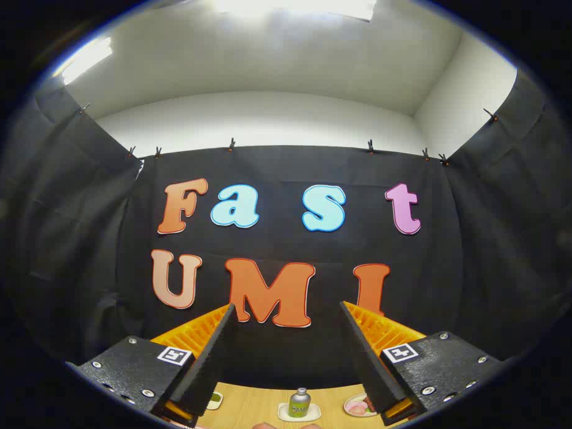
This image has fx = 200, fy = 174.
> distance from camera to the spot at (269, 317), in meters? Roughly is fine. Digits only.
0.64
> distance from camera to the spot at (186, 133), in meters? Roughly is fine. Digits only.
1.83
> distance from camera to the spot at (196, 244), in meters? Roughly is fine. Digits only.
0.77
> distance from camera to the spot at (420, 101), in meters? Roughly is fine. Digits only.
1.78
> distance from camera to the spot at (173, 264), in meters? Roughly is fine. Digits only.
0.75
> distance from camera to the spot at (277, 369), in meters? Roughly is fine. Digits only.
0.56
